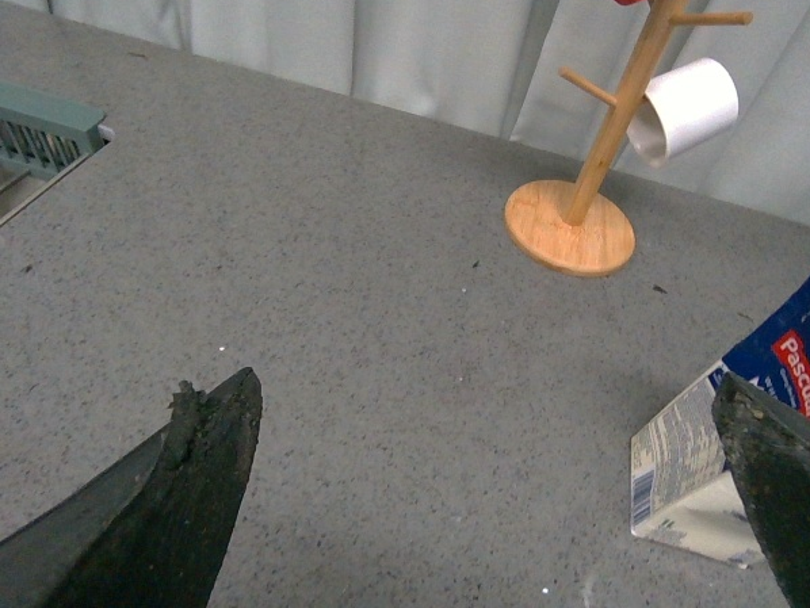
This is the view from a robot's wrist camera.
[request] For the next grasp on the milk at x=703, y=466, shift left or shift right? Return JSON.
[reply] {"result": "right"}
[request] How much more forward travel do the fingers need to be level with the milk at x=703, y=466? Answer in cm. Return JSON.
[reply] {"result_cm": 12.6}
